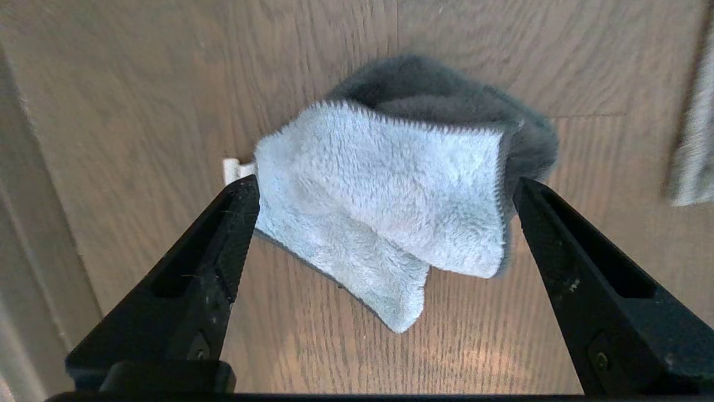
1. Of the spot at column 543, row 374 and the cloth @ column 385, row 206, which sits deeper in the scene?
the spot at column 543, row 374
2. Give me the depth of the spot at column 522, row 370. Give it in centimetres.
27.0 centimetres
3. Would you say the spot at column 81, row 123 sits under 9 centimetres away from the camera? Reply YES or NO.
NO
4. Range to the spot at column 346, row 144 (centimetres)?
15.2 centimetres
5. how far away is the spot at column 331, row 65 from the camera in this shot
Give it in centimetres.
19.9 centimetres
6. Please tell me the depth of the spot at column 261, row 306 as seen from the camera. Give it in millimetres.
270 millimetres
